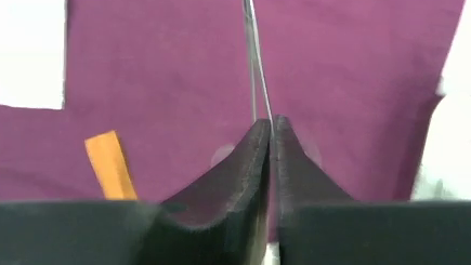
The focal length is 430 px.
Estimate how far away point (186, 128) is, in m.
0.269
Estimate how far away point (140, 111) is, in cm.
26.8
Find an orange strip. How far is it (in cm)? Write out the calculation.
Pixel: (105, 154)
Opposite edges: (96, 174), (126, 164)
Size in the image = √((126 - 96)² + (174 - 164)²) = 32 px
True size ≈ 2.0 cm
Distance = focal length · true size / size in the image = 430 · 2.0 / 32 = 26.9 cm
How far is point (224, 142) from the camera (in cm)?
27.0
